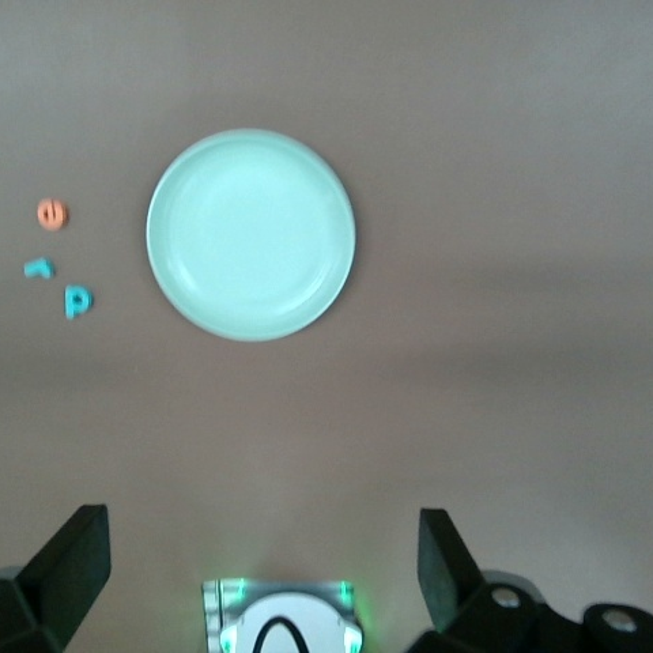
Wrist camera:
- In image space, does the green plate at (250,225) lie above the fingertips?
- Yes.
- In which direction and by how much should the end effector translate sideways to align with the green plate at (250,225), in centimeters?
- Left: 3.8 cm.
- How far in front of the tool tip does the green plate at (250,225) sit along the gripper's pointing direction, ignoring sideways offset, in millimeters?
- Approximately 373 mm.
